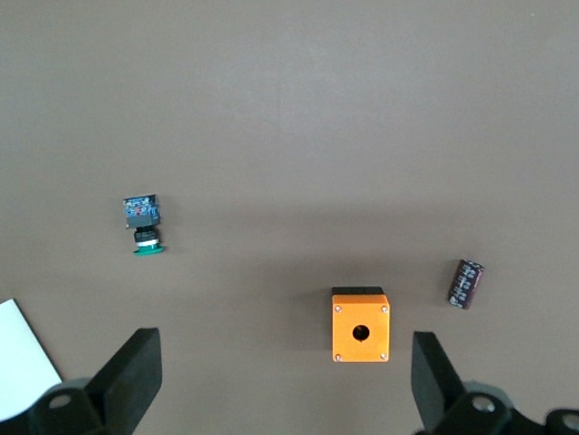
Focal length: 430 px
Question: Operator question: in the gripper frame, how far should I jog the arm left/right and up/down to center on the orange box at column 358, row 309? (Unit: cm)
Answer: right by 6.5, down by 14.0

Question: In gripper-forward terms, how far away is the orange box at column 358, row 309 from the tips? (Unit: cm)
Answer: 36.7

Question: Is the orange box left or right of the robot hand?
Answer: right

